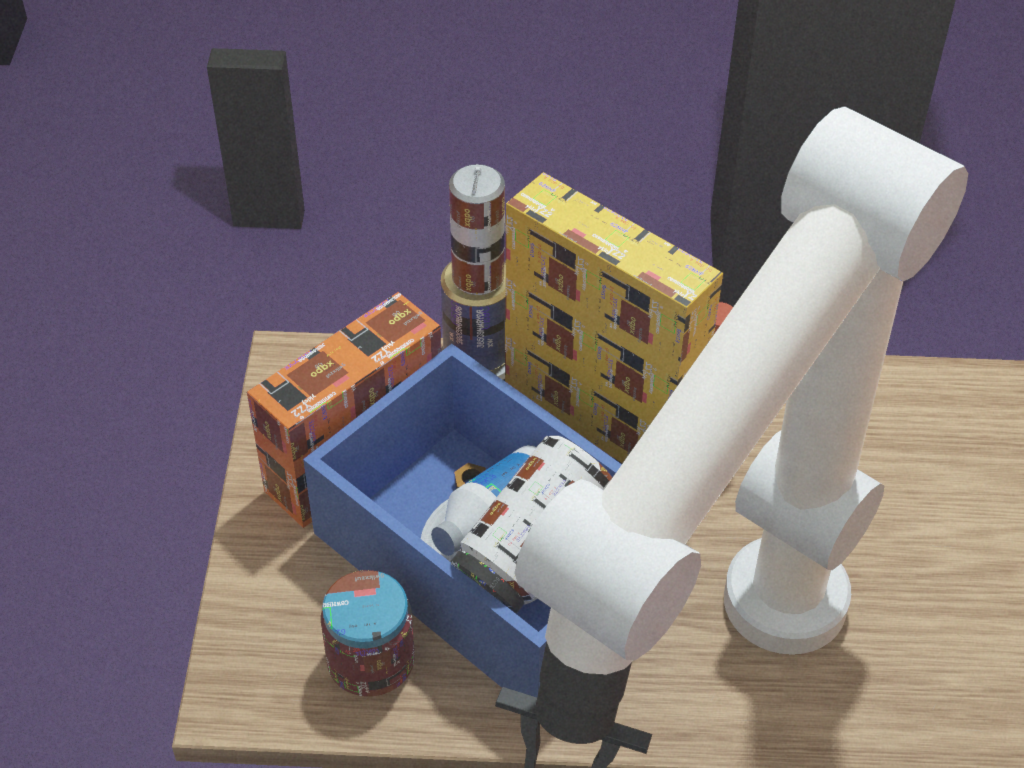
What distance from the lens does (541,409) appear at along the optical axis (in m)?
1.625

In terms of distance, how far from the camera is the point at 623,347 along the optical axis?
1.580m

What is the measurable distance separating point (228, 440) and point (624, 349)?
1.391 metres

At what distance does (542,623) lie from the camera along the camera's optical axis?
1.606 m

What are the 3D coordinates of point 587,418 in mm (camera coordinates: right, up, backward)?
(76, -35, -1696)

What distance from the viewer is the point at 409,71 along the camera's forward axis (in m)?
3.467

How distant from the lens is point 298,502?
1648mm

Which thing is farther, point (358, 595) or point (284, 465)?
point (284, 465)

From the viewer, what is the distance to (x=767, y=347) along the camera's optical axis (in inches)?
45.77

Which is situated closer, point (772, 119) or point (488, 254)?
point (488, 254)

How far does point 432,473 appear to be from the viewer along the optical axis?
172.1cm

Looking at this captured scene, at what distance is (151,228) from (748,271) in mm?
1116

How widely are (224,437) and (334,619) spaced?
138.9 centimetres

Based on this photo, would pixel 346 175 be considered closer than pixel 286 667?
No

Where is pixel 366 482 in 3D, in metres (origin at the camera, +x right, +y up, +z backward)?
(-0.145, -0.098, -1.677)

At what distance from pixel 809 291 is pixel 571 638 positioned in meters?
0.295

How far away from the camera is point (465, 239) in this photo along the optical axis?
162.7 cm

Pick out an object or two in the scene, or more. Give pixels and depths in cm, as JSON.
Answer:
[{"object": "box", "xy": [334, 392], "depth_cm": 158.8}]
